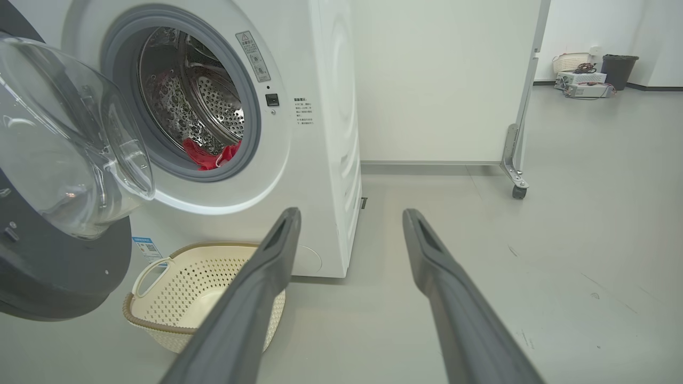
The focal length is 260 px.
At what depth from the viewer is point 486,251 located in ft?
2.47

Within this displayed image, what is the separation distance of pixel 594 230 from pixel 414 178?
0.64 meters

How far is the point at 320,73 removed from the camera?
42.0 cm

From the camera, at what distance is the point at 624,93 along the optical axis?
2.23 m

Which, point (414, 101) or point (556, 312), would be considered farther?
point (414, 101)

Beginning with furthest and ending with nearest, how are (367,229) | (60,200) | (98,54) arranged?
(367,229), (98,54), (60,200)

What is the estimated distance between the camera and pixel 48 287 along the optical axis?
262mm

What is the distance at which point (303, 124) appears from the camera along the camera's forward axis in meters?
0.46

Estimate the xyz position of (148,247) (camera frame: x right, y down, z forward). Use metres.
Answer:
(-0.532, 0.097, 0.715)

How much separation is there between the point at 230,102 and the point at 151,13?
0.33 meters

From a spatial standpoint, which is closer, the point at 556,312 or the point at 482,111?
the point at 556,312

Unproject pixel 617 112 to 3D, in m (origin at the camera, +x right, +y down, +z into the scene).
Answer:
(1.988, -0.720, 1.773)

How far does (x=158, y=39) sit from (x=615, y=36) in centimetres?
350.2

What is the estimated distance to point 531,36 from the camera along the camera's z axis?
79.0 centimetres

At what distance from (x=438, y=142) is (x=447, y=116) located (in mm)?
104

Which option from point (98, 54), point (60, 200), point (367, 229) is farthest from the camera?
point (367, 229)

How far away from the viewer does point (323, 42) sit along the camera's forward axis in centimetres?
42.0

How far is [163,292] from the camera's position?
1.919 ft

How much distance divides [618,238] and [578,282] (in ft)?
0.90

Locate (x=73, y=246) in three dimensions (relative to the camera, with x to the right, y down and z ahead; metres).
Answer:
(-0.331, 0.043, 0.311)

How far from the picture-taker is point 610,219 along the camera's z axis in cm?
81.8

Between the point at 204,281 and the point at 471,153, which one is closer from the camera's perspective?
the point at 204,281

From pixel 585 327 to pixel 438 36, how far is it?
0.90 m
